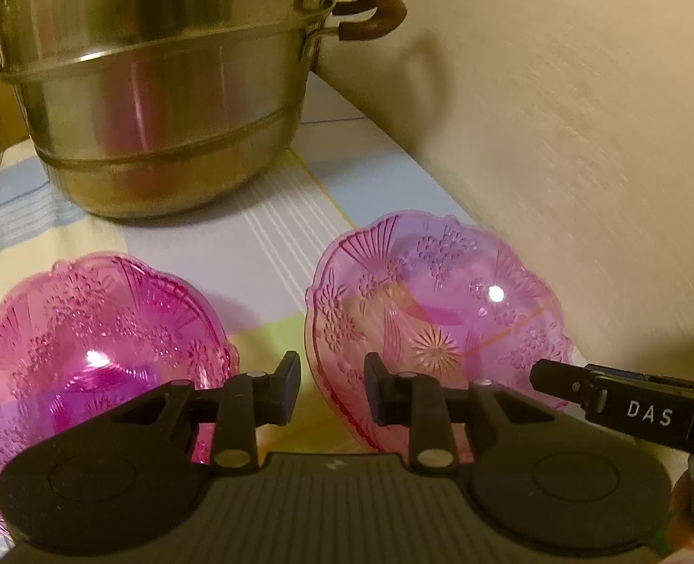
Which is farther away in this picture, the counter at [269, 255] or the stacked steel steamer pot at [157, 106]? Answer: The counter.
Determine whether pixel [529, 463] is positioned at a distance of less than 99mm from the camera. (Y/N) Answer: Y.
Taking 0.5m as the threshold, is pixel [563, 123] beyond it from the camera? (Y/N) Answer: N.
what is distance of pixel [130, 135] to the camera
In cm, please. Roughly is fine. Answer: 17cm.
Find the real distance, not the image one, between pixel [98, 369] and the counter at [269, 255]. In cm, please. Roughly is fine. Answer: 15cm.
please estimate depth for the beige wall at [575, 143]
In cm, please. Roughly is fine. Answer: 22cm.
